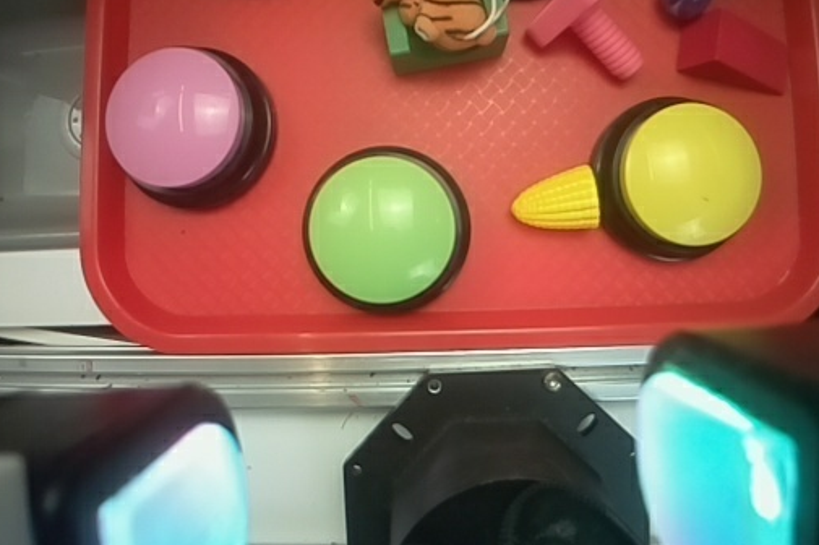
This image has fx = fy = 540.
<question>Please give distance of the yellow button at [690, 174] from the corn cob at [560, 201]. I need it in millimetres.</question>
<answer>about 64 millimetres</answer>
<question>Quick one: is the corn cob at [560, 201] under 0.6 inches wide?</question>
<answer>no</answer>
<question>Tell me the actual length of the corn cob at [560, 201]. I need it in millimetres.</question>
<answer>about 40 millimetres</answer>
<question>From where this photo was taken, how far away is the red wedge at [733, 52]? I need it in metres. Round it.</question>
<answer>about 0.28 metres</answer>
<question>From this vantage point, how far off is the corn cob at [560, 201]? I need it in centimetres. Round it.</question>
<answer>about 27 centimetres</answer>
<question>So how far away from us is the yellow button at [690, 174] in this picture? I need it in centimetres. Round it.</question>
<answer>about 26 centimetres</answer>
